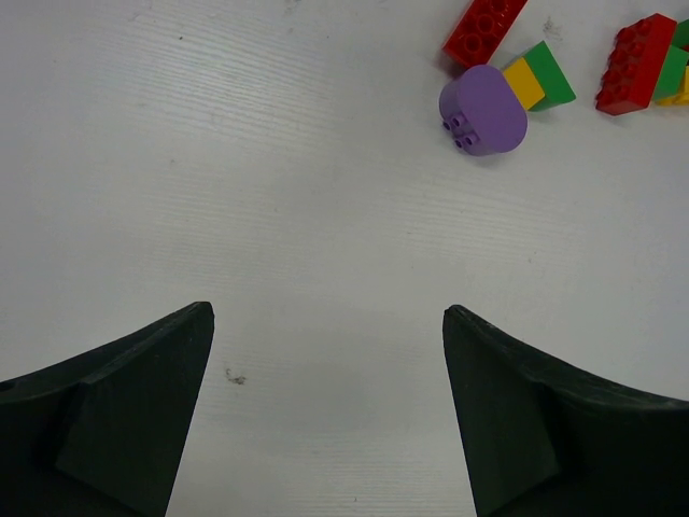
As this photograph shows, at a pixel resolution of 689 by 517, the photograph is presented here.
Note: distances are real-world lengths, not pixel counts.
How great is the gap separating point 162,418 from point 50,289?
0.757ft

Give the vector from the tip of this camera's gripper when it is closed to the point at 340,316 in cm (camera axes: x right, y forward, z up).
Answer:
(0.6, 17.0, -2.2)

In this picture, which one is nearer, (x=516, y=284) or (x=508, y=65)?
(x=508, y=65)

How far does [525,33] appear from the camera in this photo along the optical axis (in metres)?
0.313

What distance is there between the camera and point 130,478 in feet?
0.305

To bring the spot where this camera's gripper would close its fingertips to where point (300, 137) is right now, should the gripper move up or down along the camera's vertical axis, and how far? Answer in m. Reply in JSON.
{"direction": "up", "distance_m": 0.107}

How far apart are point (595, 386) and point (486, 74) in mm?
256

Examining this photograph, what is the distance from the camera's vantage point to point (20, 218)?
10.74 inches

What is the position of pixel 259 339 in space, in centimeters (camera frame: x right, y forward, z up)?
(-5.9, 31.2, -5.5)

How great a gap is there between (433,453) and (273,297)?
0.190 metres

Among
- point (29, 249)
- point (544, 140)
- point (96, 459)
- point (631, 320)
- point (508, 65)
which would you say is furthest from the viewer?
point (631, 320)

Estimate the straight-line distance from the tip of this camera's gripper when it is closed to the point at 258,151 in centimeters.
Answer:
18.0

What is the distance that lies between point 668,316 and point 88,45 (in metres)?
0.502

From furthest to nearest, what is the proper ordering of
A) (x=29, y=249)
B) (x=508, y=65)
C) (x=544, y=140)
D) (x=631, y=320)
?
(x=631, y=320) → (x=544, y=140) → (x=508, y=65) → (x=29, y=249)

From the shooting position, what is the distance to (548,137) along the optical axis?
32.8 centimetres

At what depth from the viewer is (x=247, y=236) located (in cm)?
29.9

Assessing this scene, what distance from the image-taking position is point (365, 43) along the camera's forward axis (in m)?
0.294

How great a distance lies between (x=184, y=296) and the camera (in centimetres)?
29.8

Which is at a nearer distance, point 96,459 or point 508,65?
point 96,459

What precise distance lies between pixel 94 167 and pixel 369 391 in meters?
0.255

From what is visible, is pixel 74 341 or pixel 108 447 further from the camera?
pixel 74 341

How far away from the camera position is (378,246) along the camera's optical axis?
317 mm

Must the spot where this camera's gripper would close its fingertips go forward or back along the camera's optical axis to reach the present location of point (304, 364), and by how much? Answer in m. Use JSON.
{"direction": "forward", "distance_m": 0.171}

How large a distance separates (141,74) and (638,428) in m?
0.313

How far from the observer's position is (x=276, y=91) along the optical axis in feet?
0.946

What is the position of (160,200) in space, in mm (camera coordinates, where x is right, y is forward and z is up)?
(-122, 286, 44)

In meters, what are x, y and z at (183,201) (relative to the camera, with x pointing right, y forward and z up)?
(-0.108, 0.289, 0.043)
